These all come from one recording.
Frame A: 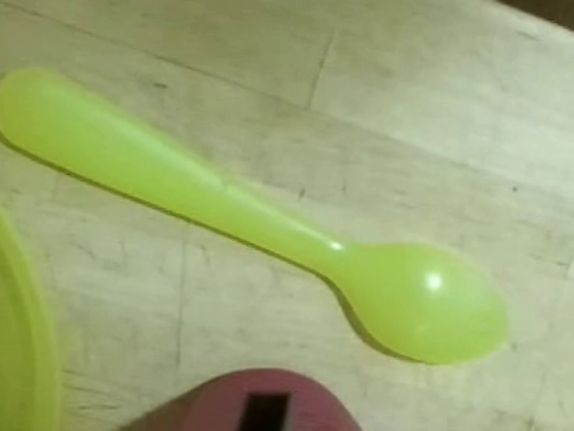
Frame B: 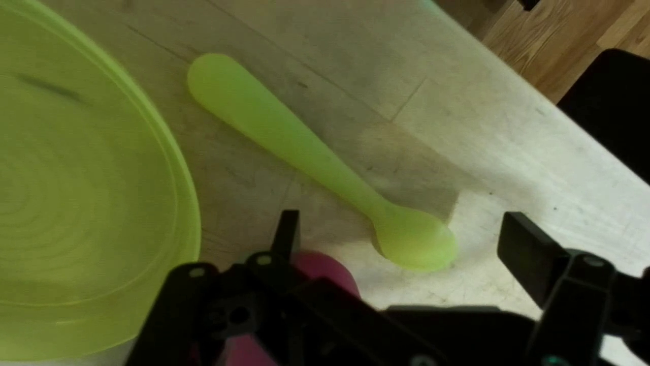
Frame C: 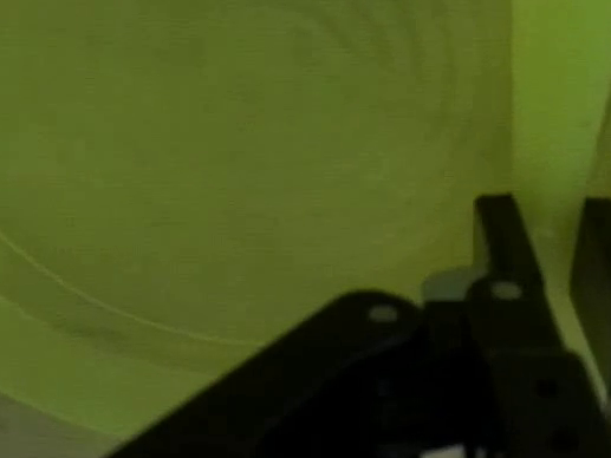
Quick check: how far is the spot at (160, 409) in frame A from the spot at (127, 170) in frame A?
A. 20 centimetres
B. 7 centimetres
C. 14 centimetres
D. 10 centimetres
B.
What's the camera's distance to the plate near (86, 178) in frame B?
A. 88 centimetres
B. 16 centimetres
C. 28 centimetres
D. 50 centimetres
B.
